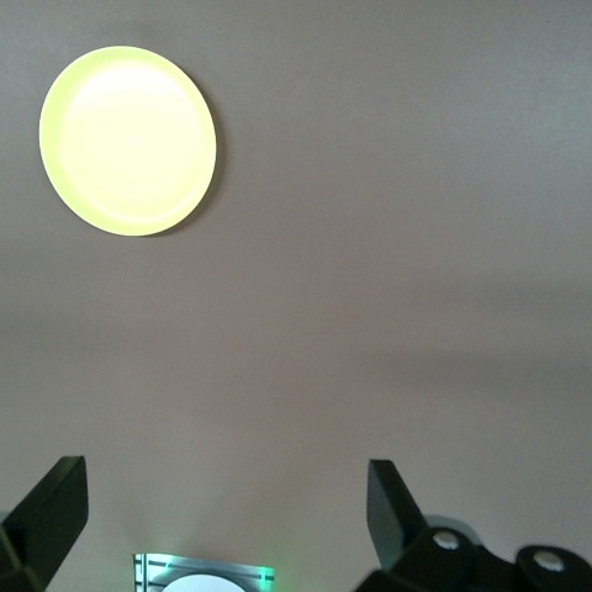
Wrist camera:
The physical width of the yellow plate located at (x=127, y=141) comes out to 18.5 cm.
distance from the bare worktop located at (x=422, y=247) to the yellow plate located at (x=127, y=141) is roughly 32.9 cm
The depth of the bare worktop located at (x=422, y=247) is 50.5 cm.
The depth at the yellow plate located at (x=127, y=141) is 49.7 cm.
